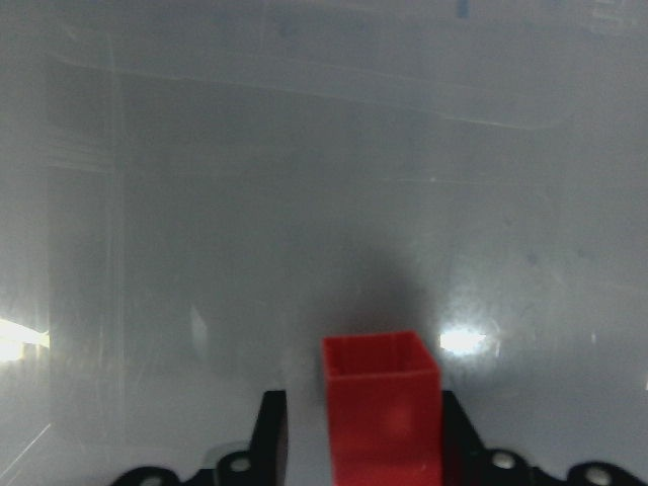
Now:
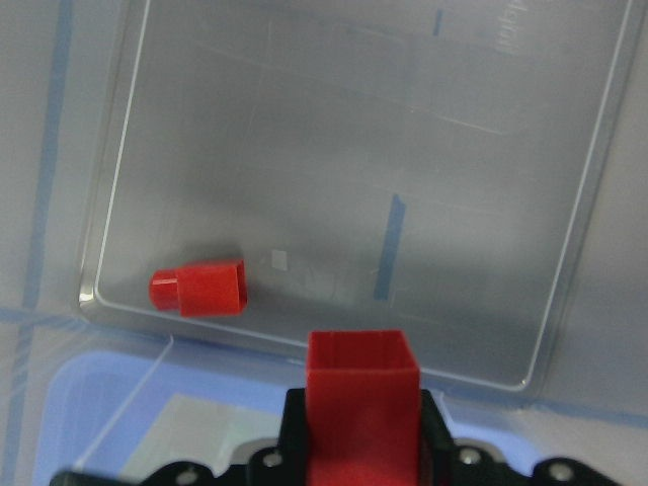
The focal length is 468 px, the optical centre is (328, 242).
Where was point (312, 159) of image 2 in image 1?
[252, 304]
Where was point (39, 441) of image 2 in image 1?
out of view
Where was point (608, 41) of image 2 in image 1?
out of view
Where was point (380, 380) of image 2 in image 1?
moved
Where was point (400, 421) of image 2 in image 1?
moved
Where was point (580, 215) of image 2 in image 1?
out of view
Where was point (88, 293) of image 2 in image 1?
out of view
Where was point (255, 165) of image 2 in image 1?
[141, 334]
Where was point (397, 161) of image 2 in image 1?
[417, 281]
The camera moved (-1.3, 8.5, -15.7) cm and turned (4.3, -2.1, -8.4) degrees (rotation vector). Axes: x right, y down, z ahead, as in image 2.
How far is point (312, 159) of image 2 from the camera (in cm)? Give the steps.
Same point in image 1: (252, 304)
Lens distortion: small
Corrected for the turn = (252, 304) rotated by (-4.3, 2.1, 8.4) degrees = (258, 329)
Parallax in y = 329 - 159 = 170 px
Pixels from centre = 329 - 242 = 87 px
Depth = (focal length * move down - pixels from centre * move ahead) / parallax = (468 * 8.5 - 87 * (-15.7)) / 170 = (3978 - (-1365.9)) / 170 = 5343.9 / 170 = 31.4 cm
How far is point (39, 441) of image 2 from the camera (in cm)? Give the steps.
Same point in image 1: out of view, so can't triangulate
Depth by eye: about 31.9 cm
